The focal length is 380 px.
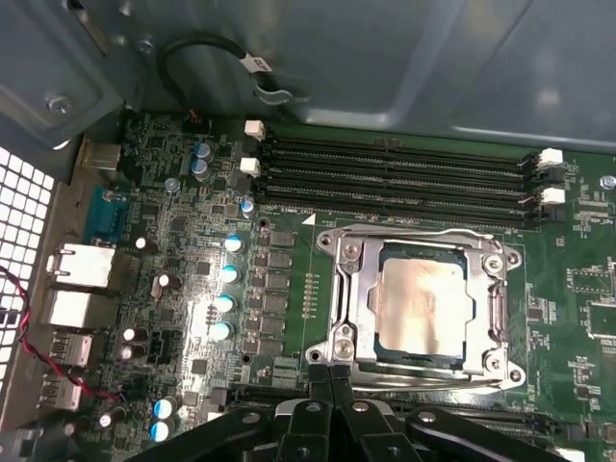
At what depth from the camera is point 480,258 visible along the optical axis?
7.24 inches

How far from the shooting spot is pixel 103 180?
0.612 ft

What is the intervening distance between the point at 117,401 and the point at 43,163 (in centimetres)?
10.3

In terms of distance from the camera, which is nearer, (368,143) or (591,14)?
(591,14)

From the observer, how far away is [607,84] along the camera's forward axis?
6.12 inches

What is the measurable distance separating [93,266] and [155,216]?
0.142 ft

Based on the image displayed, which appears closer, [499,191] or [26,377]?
[26,377]

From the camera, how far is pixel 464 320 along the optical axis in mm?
177

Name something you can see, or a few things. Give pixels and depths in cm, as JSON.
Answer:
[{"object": "cpu cover", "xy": [351, 290], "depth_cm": 18.1}]

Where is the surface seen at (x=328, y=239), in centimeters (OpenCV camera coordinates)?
(1.2, 0.2, 19.2)

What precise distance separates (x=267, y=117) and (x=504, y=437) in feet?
0.570

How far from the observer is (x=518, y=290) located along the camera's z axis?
0.187 m

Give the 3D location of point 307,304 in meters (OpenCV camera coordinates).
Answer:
(0.001, 0.033, 0.184)

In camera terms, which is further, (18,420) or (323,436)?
(18,420)

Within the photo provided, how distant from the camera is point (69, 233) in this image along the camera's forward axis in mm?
168

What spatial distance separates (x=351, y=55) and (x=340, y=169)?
2.22 inches

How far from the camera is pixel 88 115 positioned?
0.480 ft

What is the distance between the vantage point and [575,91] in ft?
0.531
